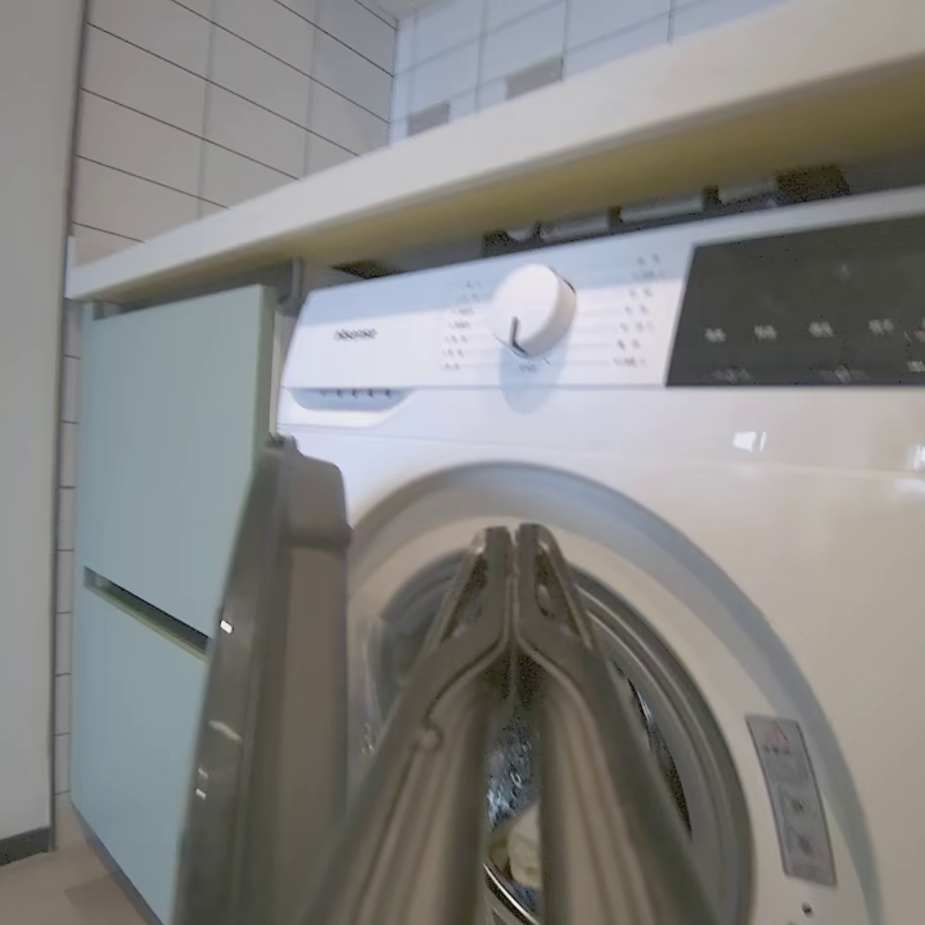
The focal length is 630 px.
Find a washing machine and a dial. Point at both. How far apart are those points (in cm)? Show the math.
Washing machine: pixel (856, 577), depth ≈ 27.0 cm
Dial: pixel (532, 310), depth ≈ 36.8 cm
Gap in the image plane ≈ 19.6 cm
Depth gap = 36.8 − 27.0 = 9.8 cm
Straight-line distance = √(gap in the image plane² + depth gap²) = √(19.6² + 9.8²) = 21.9 cm
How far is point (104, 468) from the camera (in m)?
0.838
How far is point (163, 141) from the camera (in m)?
1.083
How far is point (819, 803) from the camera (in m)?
0.296
